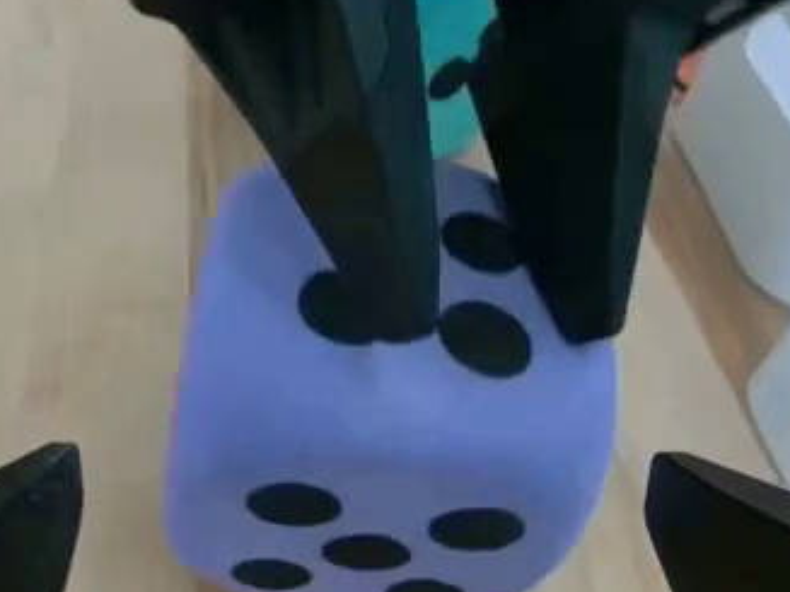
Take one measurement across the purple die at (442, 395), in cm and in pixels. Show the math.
Actual size ≈ 7.5 cm
Endpoints: (184, 362), (613, 418)
Size in pixels = √((613 − 184)² + (418 − 362)²) = 433 px
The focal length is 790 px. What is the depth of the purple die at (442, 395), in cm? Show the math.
Distance = focal length × actual size / size in pixels = 790 × 7.5 / 433 = 13.7 cm
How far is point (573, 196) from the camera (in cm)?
14.5
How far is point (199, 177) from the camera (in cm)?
27.2
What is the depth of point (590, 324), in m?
0.139
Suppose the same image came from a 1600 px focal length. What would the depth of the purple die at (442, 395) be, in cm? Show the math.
Distance = focal length × actual size / size in pixels = 1600 × 7.5 / 433 = 27.7 cm
